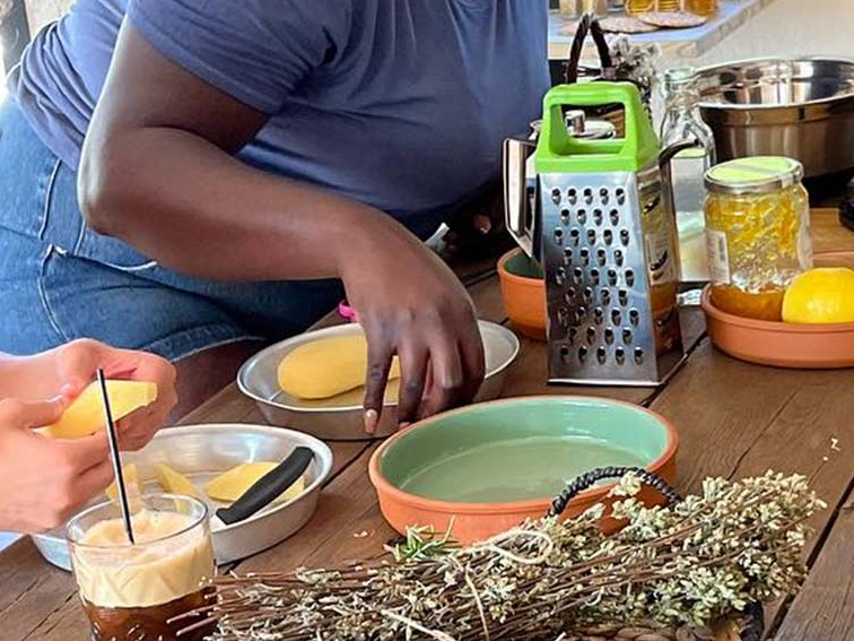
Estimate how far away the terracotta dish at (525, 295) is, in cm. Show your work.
Endpoints: (517, 250), (532, 339)
Physical size ≈ 11.2 cm
Apparent size = √((532 - 517)² + (339 - 250)²) = 90 px
Focal length ≈ 1680 px
Distance from the camera = focal length × physical size / apparent size = 1680 × 11.2 / 90 = 209.1 cm
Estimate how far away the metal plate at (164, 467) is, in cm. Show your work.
Endpoints: (33, 535), (301, 528)
Physical size ≈ 27.7 cm
Apparent size = √((301 - 33)² + (535 - 528)²) = 268 px
Distance from the camera = focal length × physical size / apparent size = 1680 × 27.7 / 268 = 173.6 cm
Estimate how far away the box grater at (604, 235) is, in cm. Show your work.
Endpoints: (601, 81), (606, 387)
Physical size ≈ 34.3 cm
Apparent size = √((606 - 601)² + (387 - 81)²) = 306 px
Distance from the camera = focal length × physical size / apparent size = 1680 × 34.3 / 306 = 188.3 cm
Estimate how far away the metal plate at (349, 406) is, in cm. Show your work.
Endpoints: (236, 383), (502, 379)
Physical size ≈ 29.9 cm
Apparent size = √((502 - 236)² + (383 - 379)²) = 266 px
Distance from the camera = focal length × physical size / apparent size = 1680 × 29.9 / 266 = 188.8 cm
